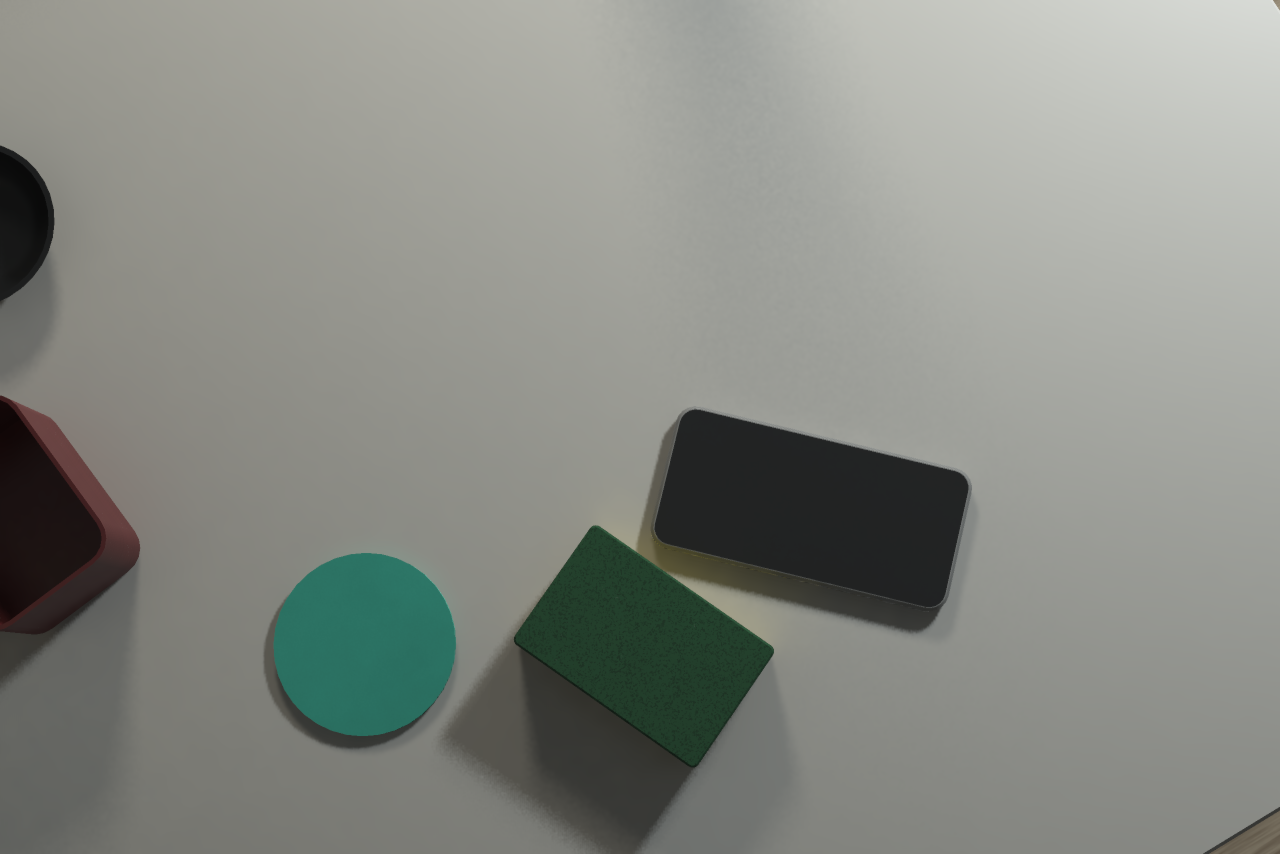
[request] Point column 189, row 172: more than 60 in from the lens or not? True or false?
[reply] False.
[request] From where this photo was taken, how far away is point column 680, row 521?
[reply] Approx. 37.0 in.
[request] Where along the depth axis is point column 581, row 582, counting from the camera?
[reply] Approx. 35.9 in.
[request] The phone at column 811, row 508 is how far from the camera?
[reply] Approx. 37.0 in.
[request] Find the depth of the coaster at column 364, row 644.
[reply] Approx. 36.9 in.
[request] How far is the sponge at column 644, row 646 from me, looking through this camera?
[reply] Approx. 35.8 in.
